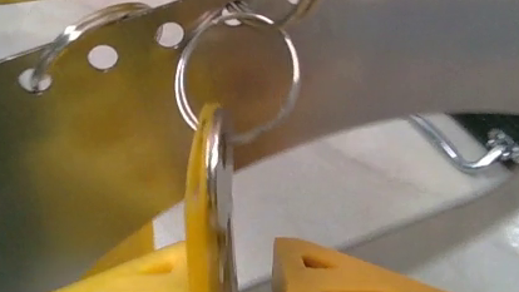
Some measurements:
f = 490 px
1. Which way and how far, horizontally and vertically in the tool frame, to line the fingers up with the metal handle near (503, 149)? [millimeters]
220 to the right; 154 down
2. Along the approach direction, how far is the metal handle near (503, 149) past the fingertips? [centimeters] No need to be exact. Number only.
27
